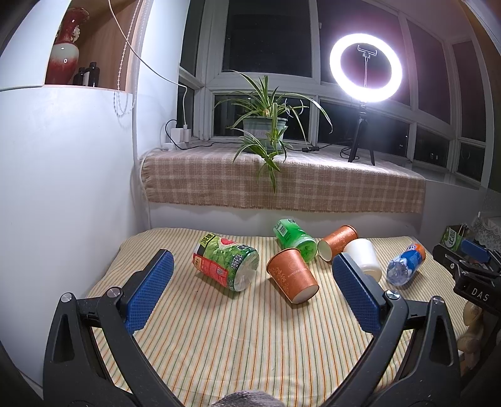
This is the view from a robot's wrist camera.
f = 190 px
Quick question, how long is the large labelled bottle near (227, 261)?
11.7 cm
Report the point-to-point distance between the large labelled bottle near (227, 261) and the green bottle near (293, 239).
15.8 cm
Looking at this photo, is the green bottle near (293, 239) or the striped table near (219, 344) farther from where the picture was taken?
the green bottle
